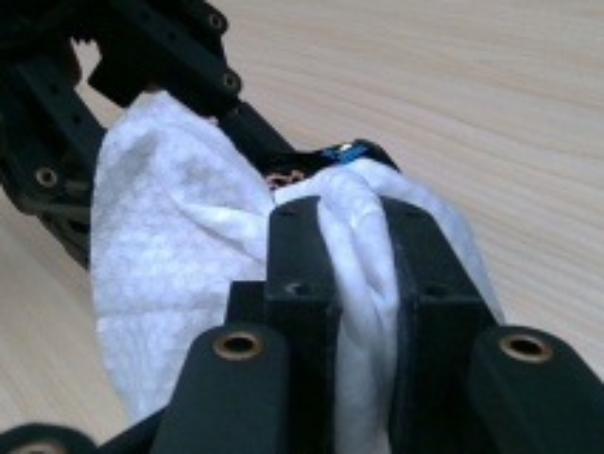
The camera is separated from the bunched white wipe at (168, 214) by 10.8 centimetres.
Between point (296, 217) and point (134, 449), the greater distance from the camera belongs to point (296, 217).
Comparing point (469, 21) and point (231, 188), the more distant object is point (469, 21).
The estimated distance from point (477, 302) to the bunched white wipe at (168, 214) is 5.7 centimetres.
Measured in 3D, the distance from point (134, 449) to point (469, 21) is 35.3 centimetres.
